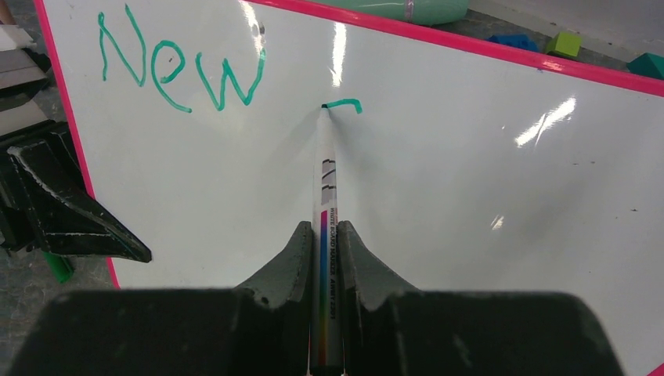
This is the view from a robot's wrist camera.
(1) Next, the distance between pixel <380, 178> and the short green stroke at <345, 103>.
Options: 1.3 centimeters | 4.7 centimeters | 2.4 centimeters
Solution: 4.7 centimeters
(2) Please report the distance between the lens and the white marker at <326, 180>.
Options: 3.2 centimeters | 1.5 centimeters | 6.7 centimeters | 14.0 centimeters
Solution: 14.0 centimeters
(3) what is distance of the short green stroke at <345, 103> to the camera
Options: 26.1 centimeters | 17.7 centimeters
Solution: 17.7 centimeters
